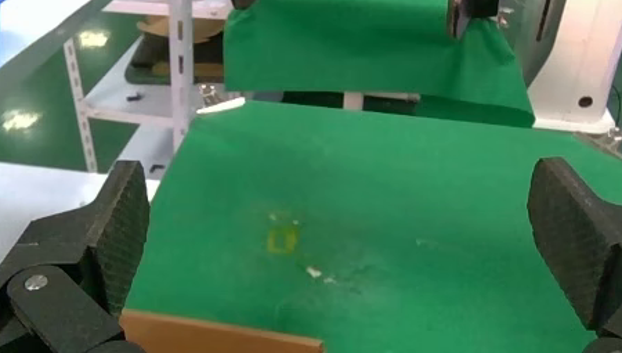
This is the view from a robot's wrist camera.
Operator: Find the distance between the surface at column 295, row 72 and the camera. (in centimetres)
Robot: roughly 138.1 centimetres
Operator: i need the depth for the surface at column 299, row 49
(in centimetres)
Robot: roughly 134.5 centimetres
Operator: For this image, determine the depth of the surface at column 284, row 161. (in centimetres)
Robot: roughly 77.7 centimetres
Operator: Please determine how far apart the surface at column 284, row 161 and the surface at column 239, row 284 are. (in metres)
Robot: roughly 0.213 metres
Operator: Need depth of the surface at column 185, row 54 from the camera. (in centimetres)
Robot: roughly 82.4 centimetres
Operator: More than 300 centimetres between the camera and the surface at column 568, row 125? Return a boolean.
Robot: false
